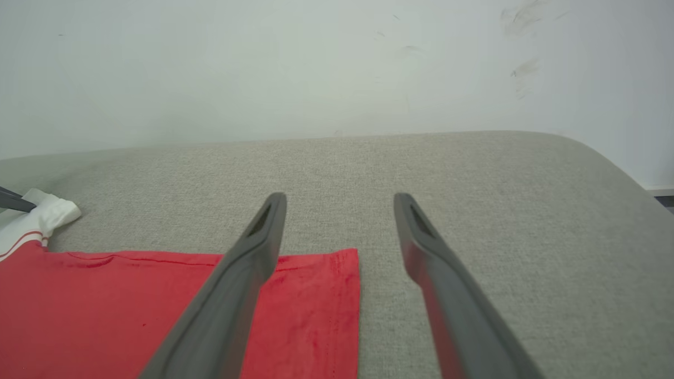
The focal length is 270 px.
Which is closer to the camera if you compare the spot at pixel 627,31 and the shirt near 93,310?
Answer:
The shirt near 93,310
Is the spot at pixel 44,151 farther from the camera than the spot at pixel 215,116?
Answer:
Yes
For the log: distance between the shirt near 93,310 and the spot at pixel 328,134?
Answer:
47.3 cm
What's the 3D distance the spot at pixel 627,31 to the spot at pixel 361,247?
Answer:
59.7 cm
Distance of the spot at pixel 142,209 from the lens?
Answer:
27.5 cm
